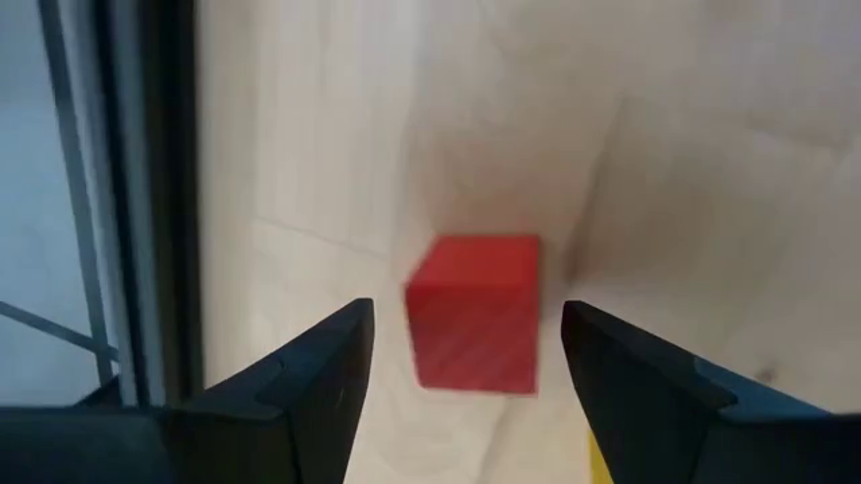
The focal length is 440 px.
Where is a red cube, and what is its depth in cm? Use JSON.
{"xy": [479, 312], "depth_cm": 9.2}
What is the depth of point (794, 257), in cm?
10.0
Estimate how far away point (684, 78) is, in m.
0.09
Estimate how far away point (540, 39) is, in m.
0.10
